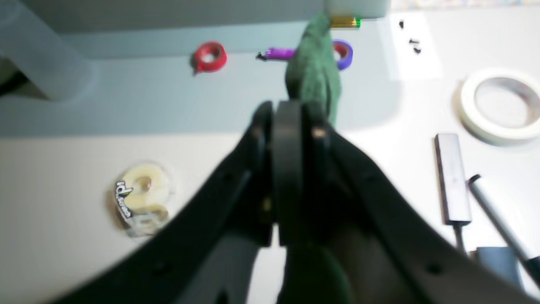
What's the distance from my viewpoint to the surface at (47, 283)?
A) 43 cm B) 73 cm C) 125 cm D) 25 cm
A) 43 cm
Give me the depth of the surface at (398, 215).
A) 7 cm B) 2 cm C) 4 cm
A) 7 cm
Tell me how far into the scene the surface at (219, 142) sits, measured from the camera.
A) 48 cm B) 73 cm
A) 48 cm
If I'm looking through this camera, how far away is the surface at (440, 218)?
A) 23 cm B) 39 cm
B) 39 cm
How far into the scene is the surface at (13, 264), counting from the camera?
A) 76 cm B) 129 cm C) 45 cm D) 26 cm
C) 45 cm
